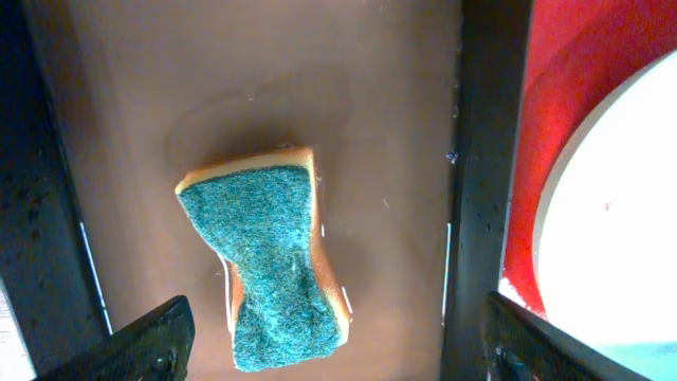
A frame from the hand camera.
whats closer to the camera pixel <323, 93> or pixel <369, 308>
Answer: pixel <323, 93>
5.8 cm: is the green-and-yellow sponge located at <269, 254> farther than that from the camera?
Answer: Yes
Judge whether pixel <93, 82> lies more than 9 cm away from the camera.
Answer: Yes
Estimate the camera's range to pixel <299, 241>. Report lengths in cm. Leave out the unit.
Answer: 14.5
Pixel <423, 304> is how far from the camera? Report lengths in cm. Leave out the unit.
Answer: 18.0
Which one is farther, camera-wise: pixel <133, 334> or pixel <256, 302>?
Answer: pixel <256, 302>
